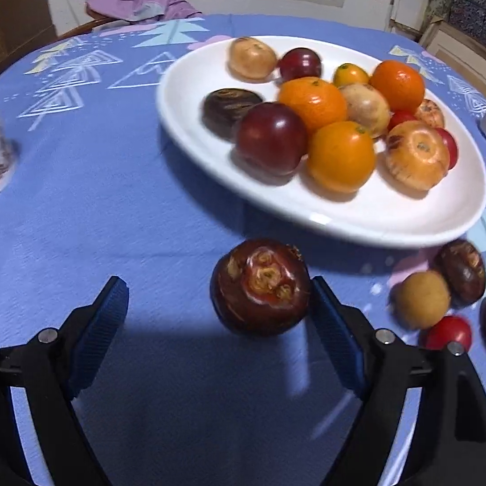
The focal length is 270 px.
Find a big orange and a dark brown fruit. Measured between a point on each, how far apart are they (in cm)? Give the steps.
Big orange: at (393, 78), depth ≈ 15.1 cm
Dark brown fruit: at (259, 289), depth ≈ 10.0 cm
Gap across the image ≈ 16.9 cm
Depth gap = 15.1 - 10.0 = 5.1 cm
Total distance = √(gap across the image² + depth gap²) = √(16.9² + 5.1²) = 17.7 cm
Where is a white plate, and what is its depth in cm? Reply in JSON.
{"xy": [381, 217], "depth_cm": 13.5}
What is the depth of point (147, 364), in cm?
10.0
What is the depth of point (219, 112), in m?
0.158
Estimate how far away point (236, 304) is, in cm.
10.0
